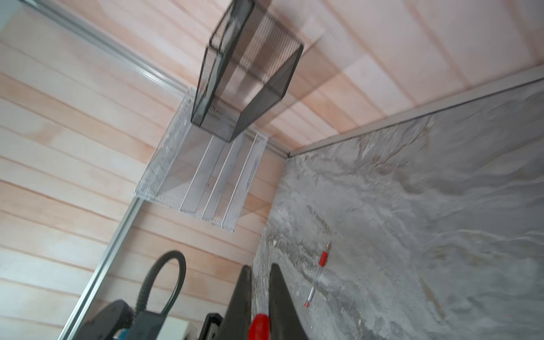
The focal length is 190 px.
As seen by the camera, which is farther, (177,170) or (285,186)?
(285,186)

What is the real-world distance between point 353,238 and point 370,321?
125mm

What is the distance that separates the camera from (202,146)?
649 mm

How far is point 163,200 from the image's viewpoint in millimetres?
586

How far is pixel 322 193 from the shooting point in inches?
20.42

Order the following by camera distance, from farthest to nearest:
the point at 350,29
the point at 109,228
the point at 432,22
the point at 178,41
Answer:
the point at 109,228
the point at 178,41
the point at 350,29
the point at 432,22

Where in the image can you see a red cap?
(258, 326)

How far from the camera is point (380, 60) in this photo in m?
0.355

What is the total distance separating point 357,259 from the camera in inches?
13.96

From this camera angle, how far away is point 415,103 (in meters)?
0.391

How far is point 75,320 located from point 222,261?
1.353 feet

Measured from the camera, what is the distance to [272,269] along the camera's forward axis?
0.095 metres

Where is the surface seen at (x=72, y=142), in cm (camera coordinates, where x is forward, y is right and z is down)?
(55.7, -55.6, -7.1)

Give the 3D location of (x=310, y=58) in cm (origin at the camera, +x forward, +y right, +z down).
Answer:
(41.0, 10.7, -22.0)

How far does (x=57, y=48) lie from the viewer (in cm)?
56.0

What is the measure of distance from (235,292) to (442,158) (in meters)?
0.375

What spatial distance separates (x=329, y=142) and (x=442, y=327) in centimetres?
43.9

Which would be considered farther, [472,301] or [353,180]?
[353,180]
